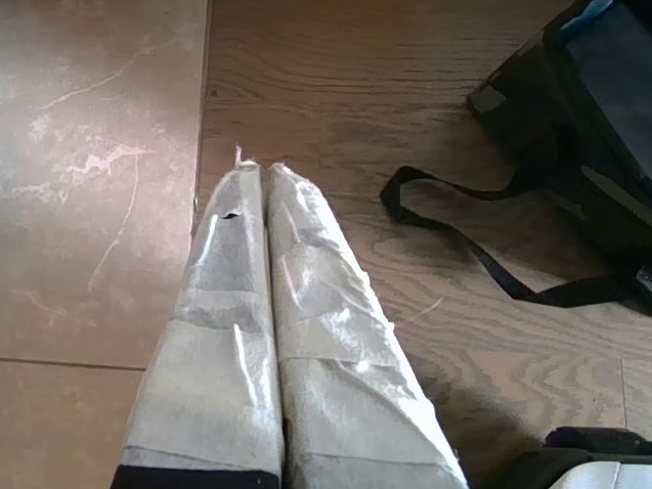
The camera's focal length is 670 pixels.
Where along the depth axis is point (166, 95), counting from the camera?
72.4 cm
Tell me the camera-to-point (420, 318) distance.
71.7 cm
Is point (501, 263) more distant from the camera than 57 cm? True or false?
true
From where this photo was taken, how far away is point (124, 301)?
66.7 cm
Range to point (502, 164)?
77.1 cm
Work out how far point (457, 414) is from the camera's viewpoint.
70.4 cm
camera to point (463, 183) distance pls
75.7 cm
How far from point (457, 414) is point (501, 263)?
16.4 cm
